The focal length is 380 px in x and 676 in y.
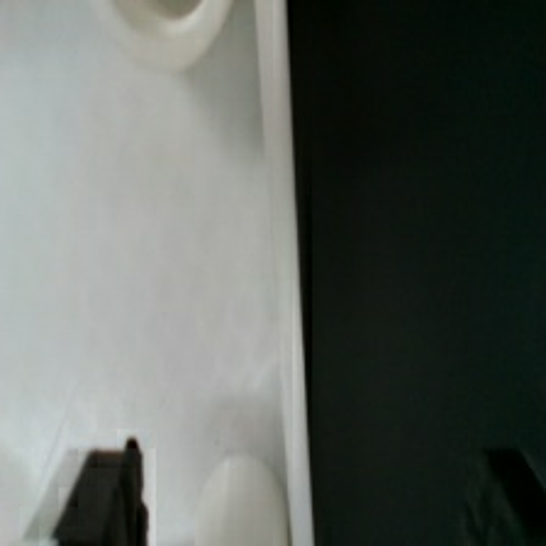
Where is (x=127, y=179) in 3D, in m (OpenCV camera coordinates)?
(-0.044, -0.015, 0.114)

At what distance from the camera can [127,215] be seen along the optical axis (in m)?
0.117

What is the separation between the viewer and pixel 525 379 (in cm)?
13.8

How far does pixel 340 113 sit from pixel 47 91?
83 millimetres

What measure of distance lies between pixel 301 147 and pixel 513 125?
0.210ft

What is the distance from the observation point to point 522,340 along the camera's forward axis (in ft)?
0.439

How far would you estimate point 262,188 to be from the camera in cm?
11.7

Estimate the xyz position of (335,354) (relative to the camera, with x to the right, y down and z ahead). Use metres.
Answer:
(0.020, 0.017, 0.132)

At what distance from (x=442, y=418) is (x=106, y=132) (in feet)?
0.408

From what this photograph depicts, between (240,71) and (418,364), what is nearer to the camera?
(240,71)

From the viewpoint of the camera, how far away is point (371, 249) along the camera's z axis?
0.124m

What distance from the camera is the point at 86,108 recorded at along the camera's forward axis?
0.109 m

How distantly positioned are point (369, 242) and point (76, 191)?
0.090 m

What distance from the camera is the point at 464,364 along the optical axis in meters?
0.135

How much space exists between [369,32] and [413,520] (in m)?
0.105

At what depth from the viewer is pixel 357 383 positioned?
0.135m

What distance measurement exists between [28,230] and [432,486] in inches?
5.81

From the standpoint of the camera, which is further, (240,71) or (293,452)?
(293,452)

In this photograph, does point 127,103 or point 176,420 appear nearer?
point 127,103

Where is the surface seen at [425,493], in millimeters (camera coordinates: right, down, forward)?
(57, 48, 148)

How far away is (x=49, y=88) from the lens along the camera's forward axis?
0.352 ft
